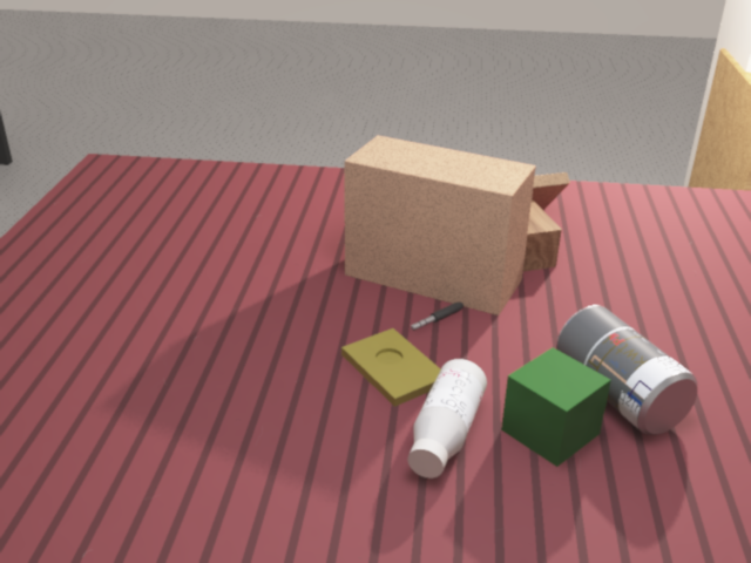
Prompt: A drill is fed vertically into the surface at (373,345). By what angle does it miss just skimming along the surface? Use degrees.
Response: About 89°.

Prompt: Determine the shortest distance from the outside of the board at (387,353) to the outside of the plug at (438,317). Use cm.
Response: About 2.0 cm.

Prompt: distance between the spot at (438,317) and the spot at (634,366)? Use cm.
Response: About 22.3 cm.

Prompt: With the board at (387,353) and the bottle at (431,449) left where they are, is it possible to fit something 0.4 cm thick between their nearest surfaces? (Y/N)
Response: Y.

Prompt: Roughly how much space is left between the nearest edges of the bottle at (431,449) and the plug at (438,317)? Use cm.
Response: About 9.8 cm.

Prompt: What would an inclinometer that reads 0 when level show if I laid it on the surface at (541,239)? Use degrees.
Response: About 90°.

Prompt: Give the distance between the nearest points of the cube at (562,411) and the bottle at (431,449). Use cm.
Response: About 2.2 cm.

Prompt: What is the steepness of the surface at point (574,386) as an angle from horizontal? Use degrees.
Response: About 0°.

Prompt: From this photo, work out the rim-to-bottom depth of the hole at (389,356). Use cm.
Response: About 0.5 cm.

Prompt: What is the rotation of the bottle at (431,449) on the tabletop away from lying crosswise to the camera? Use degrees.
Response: About 70°.

